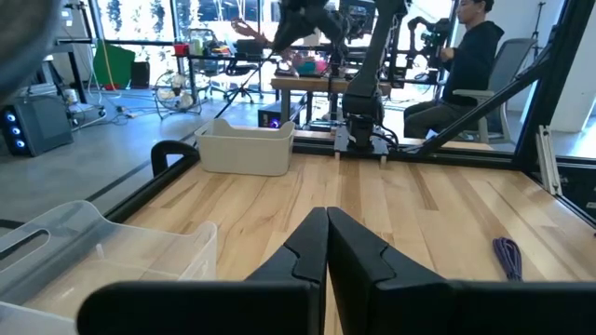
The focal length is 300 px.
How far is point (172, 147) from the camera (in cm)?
64.9
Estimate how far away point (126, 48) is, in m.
3.678
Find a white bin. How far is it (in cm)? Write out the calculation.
Location: (243, 152)
Endpoints: (199, 145), (291, 149)
Size in pixels = √((291 - 199)² + (149 - 145)²) = 92 px
True size ≈ 18.4 cm
Depth = focal length × true size / size in pixels = 300 × 18.4 / 92 = 60.0 cm
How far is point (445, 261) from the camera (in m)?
0.401
